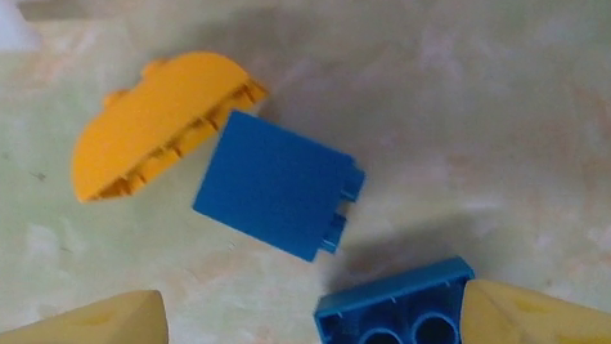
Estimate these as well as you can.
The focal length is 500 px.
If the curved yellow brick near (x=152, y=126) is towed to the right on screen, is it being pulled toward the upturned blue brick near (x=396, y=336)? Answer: yes
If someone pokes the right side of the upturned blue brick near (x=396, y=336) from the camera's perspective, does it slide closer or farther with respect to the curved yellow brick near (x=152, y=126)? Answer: closer
